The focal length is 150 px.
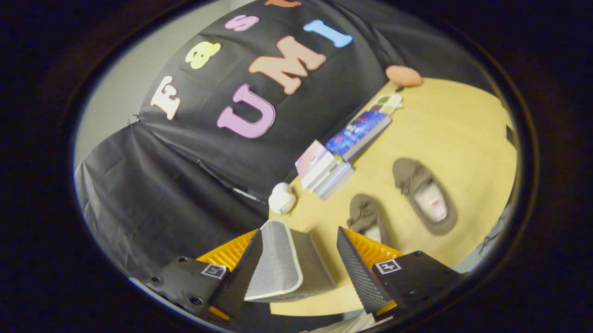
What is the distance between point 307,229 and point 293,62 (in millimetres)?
937

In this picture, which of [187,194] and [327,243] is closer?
[327,243]

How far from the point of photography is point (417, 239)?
0.677 feet

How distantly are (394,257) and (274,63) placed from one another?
3.178 ft

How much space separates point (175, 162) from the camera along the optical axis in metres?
0.77

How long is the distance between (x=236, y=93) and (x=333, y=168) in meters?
0.73

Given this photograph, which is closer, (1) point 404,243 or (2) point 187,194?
(1) point 404,243

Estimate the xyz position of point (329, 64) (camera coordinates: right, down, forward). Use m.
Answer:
(0.162, -0.700, 0.636)

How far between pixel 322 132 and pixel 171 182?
989 mm

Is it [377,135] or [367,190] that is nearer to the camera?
[367,190]

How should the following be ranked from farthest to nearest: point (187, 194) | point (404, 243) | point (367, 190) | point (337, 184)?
1. point (187, 194)
2. point (337, 184)
3. point (367, 190)
4. point (404, 243)

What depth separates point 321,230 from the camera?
0.43 metres

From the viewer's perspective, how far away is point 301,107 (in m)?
0.78

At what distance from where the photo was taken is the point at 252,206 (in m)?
1.03

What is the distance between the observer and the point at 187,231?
0.56 meters

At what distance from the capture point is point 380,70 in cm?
62.3

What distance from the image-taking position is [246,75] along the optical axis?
2.149 feet

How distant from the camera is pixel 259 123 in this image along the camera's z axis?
823mm

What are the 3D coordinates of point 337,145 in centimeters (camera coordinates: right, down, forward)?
(14.2, -11.9, 56.0)

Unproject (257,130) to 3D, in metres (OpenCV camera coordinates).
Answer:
(-0.257, -0.287, 0.843)

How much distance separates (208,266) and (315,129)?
2.887 feet

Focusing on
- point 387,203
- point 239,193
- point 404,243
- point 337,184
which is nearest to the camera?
point 404,243

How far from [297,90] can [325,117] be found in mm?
242
